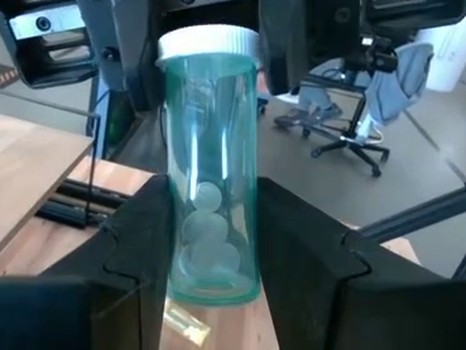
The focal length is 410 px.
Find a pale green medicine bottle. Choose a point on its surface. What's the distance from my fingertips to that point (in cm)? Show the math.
Where the fingertips would meet: at (218, 197), depth ~ 11.0 cm
Pale green medicine bottle: at (209, 168), depth ~ 9.7 cm
Ahead = object depth - fingertip depth = 9.7 - 11.0 = -1.3 cm
Right of the fingertips ~ -0.3 cm
Down from the fingertips ~ -0.9 cm
Straight-line distance = sqrt(ahead**2 + right**2 + down**2) = sqrt((-1.3)**2 + (-0.3)**2 + (-0.9)**2) = 1.6 cm
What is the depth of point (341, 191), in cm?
258.6
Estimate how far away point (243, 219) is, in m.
0.096
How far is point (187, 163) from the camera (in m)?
0.098
